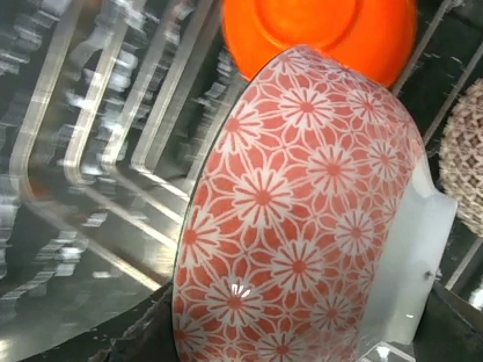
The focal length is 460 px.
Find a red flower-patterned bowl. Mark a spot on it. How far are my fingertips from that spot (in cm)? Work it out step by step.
Where the fingertips would meet: pixel (303, 284), depth ~ 14.9 cm
Red flower-patterned bowl: pixel (319, 221), depth ~ 10.7 cm
Ahead = object depth - fingertip depth = 10.7 - 14.9 = -4.2 cm
Right of the fingertips ~ 0.4 cm
Down from the fingertips ~ -2.0 cm
Distance = sqrt(ahead**2 + right**2 + down**2) = sqrt((-4.2)**2 + 0.4**2 + (-2.0)**2) = 4.7 cm
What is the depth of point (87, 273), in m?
0.364
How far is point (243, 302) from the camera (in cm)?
10.6
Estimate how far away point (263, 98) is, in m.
0.112
